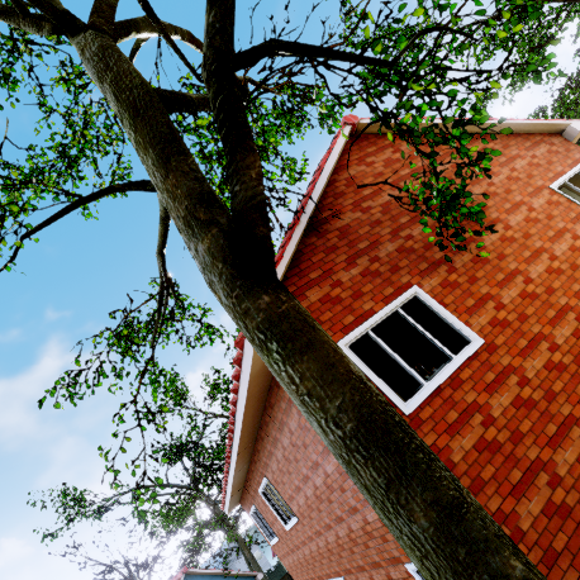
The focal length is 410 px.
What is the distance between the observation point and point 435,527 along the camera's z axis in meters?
2.55

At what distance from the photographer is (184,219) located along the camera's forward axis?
3613mm

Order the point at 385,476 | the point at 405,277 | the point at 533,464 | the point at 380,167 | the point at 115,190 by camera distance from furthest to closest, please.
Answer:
the point at 380,167, the point at 405,277, the point at 115,190, the point at 533,464, the point at 385,476

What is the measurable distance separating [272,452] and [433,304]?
5173 mm

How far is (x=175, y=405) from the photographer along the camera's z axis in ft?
68.4

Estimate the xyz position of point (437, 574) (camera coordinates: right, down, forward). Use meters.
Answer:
(0.91, 1.77, 2.53)

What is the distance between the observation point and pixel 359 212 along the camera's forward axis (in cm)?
822

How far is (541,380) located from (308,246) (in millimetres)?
4220

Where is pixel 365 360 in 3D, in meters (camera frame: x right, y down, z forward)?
(1.13, 1.08, 6.23)

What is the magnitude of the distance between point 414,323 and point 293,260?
89.5 inches

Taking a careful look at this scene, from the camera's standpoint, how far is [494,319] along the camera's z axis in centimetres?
699

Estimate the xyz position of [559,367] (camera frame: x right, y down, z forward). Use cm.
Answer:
(416, 122, 657)

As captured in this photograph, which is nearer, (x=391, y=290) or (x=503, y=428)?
(x=503, y=428)

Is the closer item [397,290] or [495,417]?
[495,417]

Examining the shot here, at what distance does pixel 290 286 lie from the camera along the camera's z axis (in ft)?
22.2

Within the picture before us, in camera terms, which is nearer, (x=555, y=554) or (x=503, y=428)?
(x=555, y=554)

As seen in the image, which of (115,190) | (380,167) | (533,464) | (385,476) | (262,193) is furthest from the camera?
(380,167)

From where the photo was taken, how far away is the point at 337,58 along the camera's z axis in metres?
4.98

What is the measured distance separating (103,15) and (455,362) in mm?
6781

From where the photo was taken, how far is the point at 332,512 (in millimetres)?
8205

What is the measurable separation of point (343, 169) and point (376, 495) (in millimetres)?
7527

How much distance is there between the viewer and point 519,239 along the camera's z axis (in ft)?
27.5

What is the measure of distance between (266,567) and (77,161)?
2797 inches
